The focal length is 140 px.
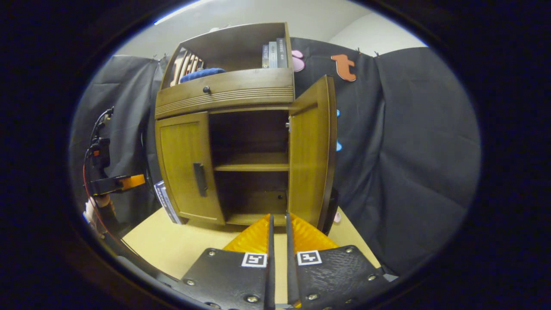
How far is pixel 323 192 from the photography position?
15.1 cm

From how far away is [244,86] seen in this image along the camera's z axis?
0.36m

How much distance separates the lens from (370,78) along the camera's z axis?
0.67 meters

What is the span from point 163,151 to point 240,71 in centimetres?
44.5

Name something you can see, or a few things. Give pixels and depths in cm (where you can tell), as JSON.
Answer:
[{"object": "shoe cabinet", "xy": [224, 142], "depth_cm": 68.8}, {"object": "table", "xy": [172, 245]}]

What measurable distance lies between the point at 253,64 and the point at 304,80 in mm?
336

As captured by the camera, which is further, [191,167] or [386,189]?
[386,189]

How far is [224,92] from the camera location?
36.8 centimetres

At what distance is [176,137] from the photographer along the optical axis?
40.0cm

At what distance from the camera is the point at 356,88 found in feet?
2.33

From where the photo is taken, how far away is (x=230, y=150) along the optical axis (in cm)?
69.9

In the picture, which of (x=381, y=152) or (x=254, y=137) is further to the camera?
(x=381, y=152)

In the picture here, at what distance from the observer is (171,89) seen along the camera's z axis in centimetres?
35.2

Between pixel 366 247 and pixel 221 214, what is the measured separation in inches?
24.38

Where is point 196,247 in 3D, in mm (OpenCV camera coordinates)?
(-353, 453, 419)

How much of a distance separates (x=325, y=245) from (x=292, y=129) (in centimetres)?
34.8

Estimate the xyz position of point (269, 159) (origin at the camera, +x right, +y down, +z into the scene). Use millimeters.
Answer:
(-24, 5, 541)

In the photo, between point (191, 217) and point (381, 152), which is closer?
point (191, 217)
